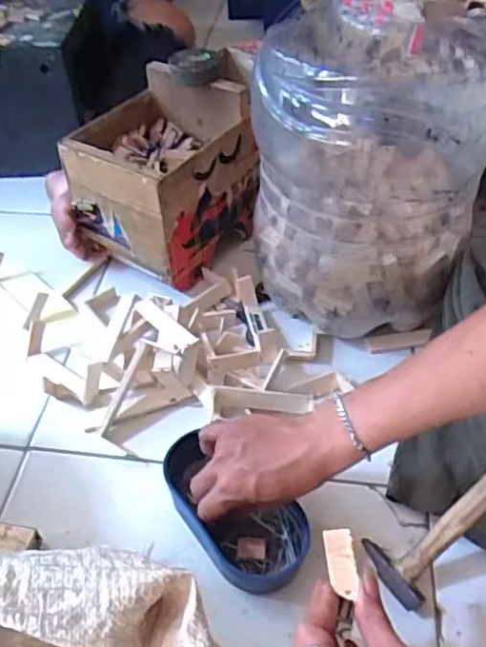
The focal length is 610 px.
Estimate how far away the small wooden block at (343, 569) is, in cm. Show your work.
Edges: (335, 529), (347, 600)
Physical span ~ 5.1 cm
Span in the image = sqrt((347 - 335)**2 + (600 - 529)**2) = 72 px
Depth = focal length * physical span / span in the image = 610 * 5.1 / 72 = 43.2 cm
